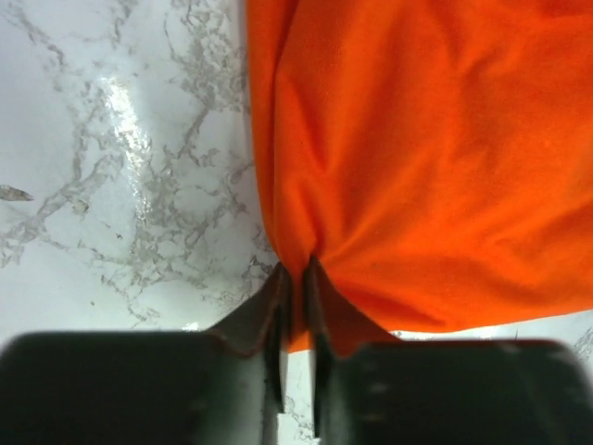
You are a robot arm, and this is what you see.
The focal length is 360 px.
closest between the point at column 534, row 185 and the point at column 151, row 57 = the point at column 151, row 57
depth to the point at column 317, row 147 = 13 cm
closer to camera (the point at column 27, row 97 vs the point at column 6, row 318) = the point at column 27, row 97
depth of the point at column 29, row 354 = 3 cm
depth reading for the point at column 27, row 288 = 13 cm
